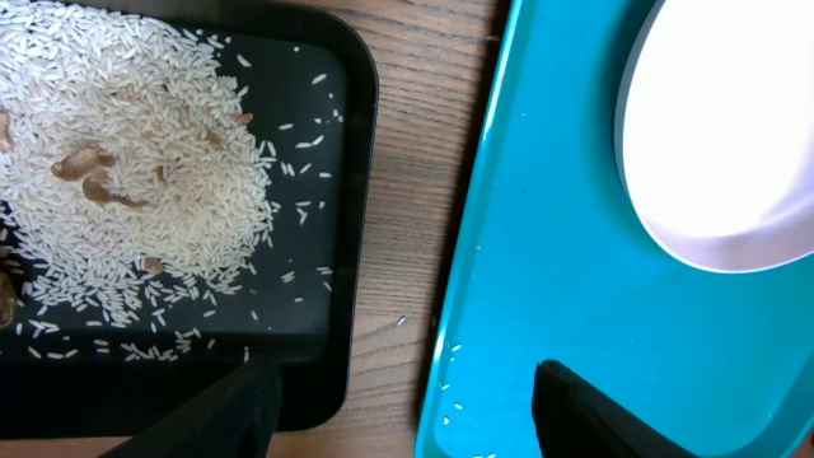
TCP to the black tray at column 83, row 396 along tool axis ... 0.07 meters
the black tray at column 83, row 396 lateral displacement ... Left: 0.16 meters
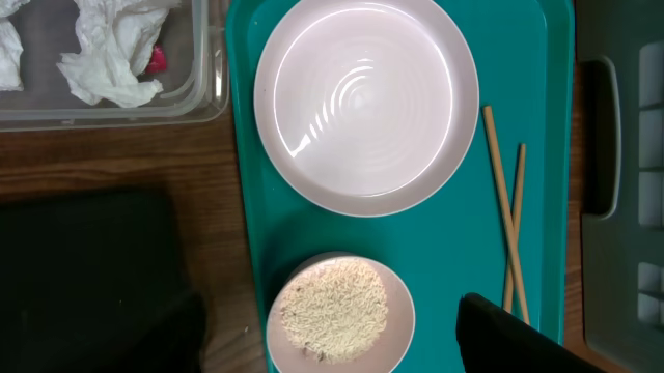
TCP to the white plate at column 367, row 91 along tool axis ... 0.22 meters
the teal tray at column 439, row 241 lateral displacement ... Right: 0.10 meters
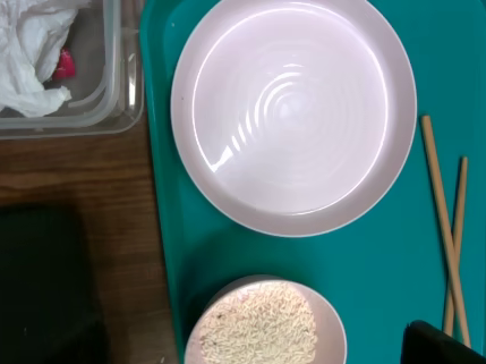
TCP to the teal tray at column 373, row 264 along tool axis ... 0.20 meters
the teal tray at column 373, row 264 lateral displacement ... Right: 0.10 meters
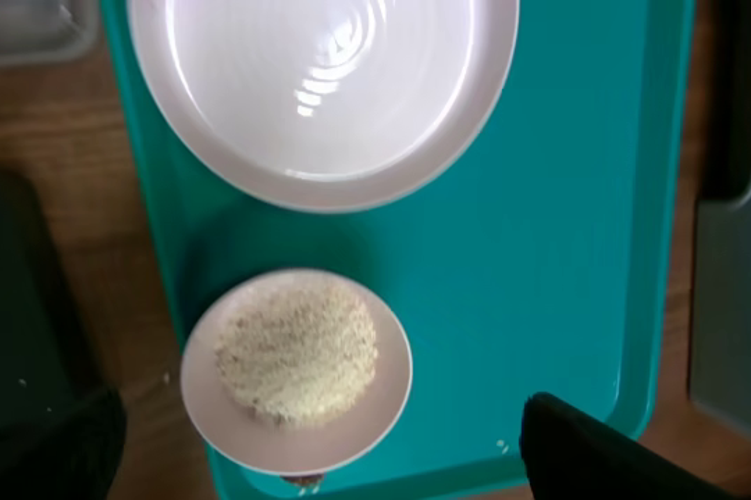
TCP to the teal tray at column 511, row 259 along tool axis ... 0.18 meters
the teal tray at column 511, row 259 lateral displacement ... Right: 0.12 meters
